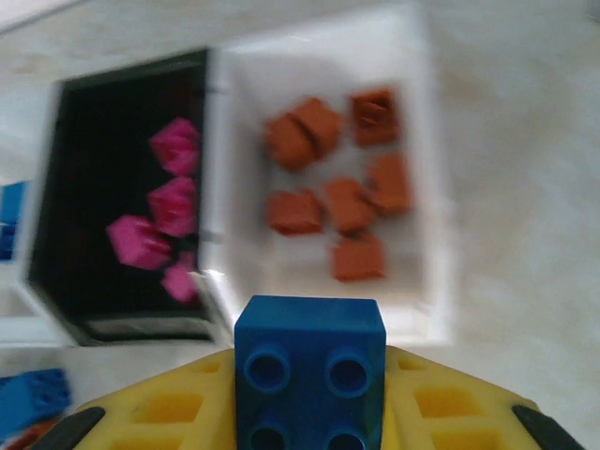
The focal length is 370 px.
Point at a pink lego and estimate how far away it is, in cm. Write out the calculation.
Pixel: (138, 244)
Endpoints: (119, 217), (156, 268)
Apparent size = √((156 − 119)² + (268 − 217)²) = 63 px
Physical size ≈ 4.7 cm
Depth = focal length × physical size / apparent size = 370 × 4.7 / 63 = 27.6 cm
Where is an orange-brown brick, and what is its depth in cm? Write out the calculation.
Pixel: (294, 213)
Endpoints: (268, 215), (320, 211)
Apparent size = √((320 − 268)² + (215 − 211)²) = 52 px
Physical size ≈ 3.3 cm
Depth = focal length × physical size / apparent size = 370 × 3.3 / 52 = 23.5 cm
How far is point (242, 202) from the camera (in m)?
0.219
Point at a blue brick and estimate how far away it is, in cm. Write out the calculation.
Pixel: (311, 353)
Endpoints: (235, 373), (383, 373)
Apparent size = 383 − 235 = 148 px
Physical size ≈ 3.1 cm
Depth = focal length × physical size / apparent size = 370 × 3.1 / 148 = 7.8 cm
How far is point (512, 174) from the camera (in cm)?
23.7
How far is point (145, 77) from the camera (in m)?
0.238
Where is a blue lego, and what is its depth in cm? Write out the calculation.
Pixel: (36, 396)
Endpoints: (23, 373), (36, 422)
Apparent size = √((36 − 23)² + (422 − 373)²) = 51 px
Physical size ≈ 3.5 cm
Depth = focal length × physical size / apparent size = 370 × 3.5 / 51 = 25.4 cm
